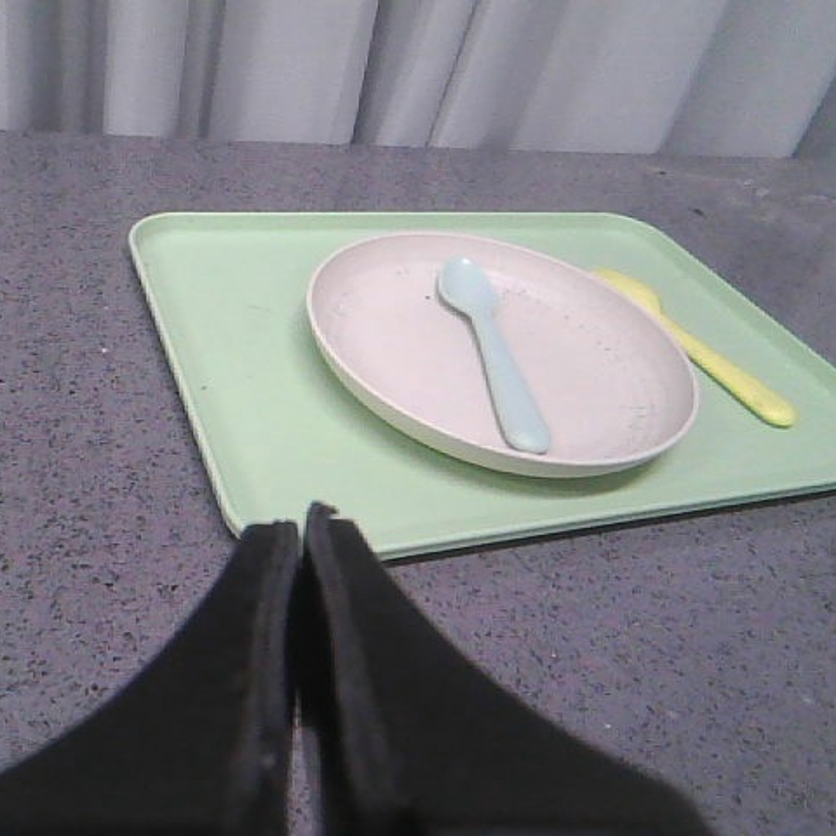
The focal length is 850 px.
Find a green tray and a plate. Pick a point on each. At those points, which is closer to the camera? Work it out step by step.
Green tray: pixel (288, 443), depth ~ 38.1 cm
Plate: pixel (608, 378), depth ~ 45.8 cm
Comparison: 38.1 < 45.8
Closer to the camera: green tray
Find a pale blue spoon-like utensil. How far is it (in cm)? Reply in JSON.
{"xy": [465, 288], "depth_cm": 49.8}
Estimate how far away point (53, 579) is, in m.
0.305
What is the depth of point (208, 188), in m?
0.574
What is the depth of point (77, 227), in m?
0.502
